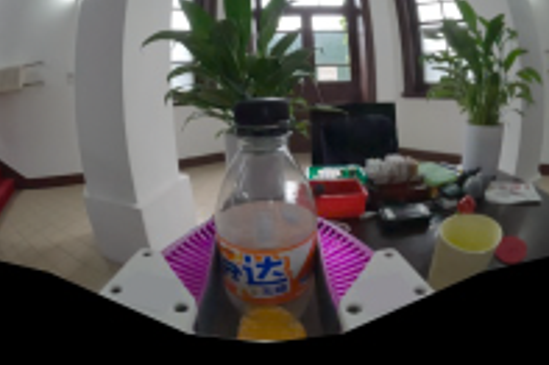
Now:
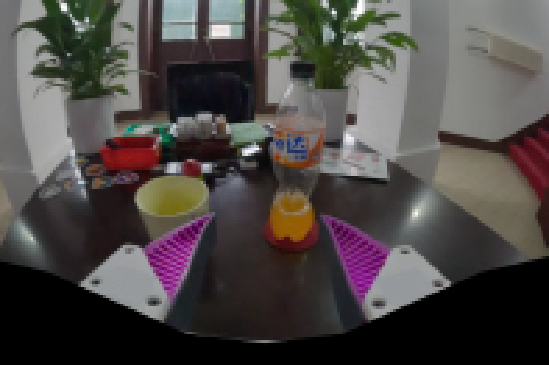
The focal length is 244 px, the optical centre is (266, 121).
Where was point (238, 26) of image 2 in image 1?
[344, 68]
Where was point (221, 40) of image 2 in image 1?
[329, 82]
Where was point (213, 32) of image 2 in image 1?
[320, 74]
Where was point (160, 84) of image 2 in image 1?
hidden
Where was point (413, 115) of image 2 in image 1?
[525, 147]
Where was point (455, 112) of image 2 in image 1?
[543, 141]
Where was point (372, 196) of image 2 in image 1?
[538, 213]
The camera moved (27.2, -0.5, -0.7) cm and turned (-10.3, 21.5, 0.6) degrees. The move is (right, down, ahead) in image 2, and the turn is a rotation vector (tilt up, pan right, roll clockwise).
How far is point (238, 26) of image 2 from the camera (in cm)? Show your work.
Match in image 1: (344, 68)
Lens distortion: too large to triangulate
Depth by eye ~ 357.9 cm
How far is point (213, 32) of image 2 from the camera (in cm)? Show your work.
Match in image 1: (320, 74)
Lens distortion: too large to triangulate
Depth by eye ~ 353.0 cm
